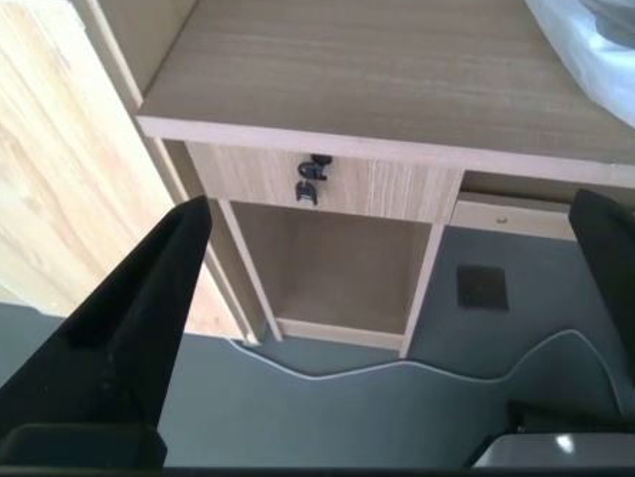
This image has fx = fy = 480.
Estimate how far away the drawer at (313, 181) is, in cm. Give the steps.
Real size ≈ 27.9 cm
Opposite edges: (198, 169), (455, 196)
Size in the image = √((455 − 198)² + (196 − 169)²) = 258 px
Depth = focal length × real size / size in the image = 480 × 27.9 / 258 = 51.9 cm
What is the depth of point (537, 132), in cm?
42.6
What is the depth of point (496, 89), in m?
0.457
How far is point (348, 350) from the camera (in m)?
1.026
